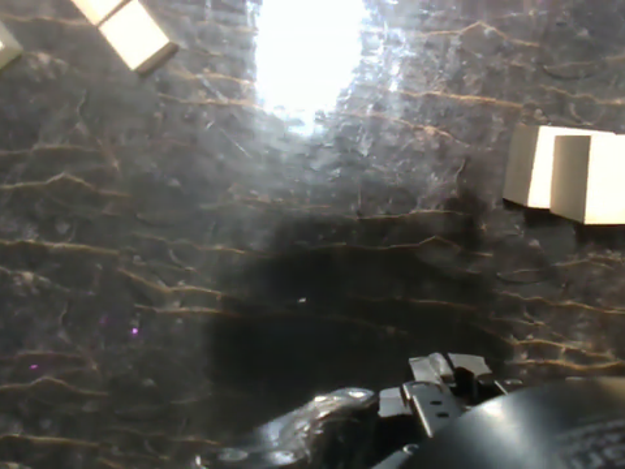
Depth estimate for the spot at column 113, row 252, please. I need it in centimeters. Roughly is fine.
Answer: 42 centimeters
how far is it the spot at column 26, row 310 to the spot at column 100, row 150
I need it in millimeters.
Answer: 126 millimeters
